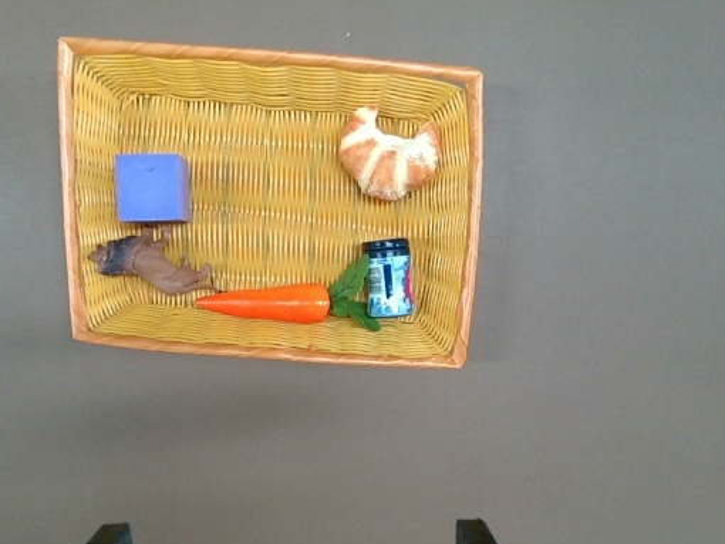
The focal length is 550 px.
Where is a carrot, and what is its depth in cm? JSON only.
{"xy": [296, 301], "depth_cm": 56.7}
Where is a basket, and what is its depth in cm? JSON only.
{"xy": [255, 120], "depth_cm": 57.0}
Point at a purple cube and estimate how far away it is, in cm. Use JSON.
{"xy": [151, 181], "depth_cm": 52.0}
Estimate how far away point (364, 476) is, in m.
0.627
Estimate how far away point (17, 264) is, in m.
0.595
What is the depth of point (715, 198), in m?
0.586
